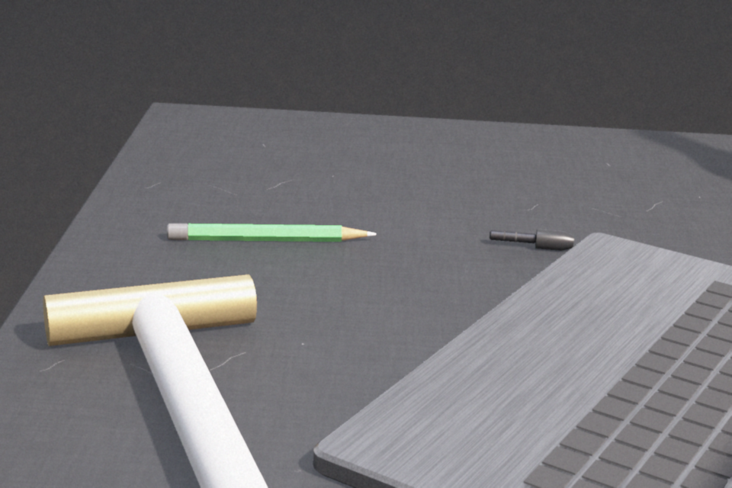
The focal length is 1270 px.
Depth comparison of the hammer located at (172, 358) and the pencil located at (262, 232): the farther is the pencil.
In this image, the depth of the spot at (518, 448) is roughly 57 centimeters.
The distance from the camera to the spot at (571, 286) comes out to 74 centimeters.
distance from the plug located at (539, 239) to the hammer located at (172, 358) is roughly 29 centimeters
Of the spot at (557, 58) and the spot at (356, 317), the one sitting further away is the spot at (557, 58).
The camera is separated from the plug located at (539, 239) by 81 centimeters.
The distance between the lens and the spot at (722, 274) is 77 centimeters.
